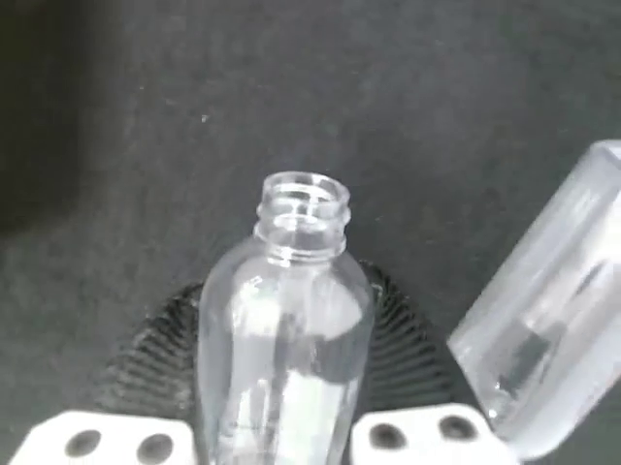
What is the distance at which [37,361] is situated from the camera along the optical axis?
143mm

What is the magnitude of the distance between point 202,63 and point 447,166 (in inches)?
3.12

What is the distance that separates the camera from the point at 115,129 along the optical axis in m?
0.126

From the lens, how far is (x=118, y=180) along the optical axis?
0.425 ft

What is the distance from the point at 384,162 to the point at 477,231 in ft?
0.129

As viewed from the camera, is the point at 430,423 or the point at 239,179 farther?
the point at 239,179

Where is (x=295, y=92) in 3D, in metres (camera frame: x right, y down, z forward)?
(-0.002, -0.040, 0.127)

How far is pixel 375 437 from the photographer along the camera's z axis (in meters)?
0.077

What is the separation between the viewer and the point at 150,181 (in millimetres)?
130

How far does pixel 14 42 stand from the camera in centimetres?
11.8

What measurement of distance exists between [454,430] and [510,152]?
93mm

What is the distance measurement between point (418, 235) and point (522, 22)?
0.070 m

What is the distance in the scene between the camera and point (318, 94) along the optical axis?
0.420ft

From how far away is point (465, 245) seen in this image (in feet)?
0.476

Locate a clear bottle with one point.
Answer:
(292, 292)

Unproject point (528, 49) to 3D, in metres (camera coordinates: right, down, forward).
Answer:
(0.067, -0.054, 0.132)

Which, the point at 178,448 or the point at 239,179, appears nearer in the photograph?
the point at 178,448
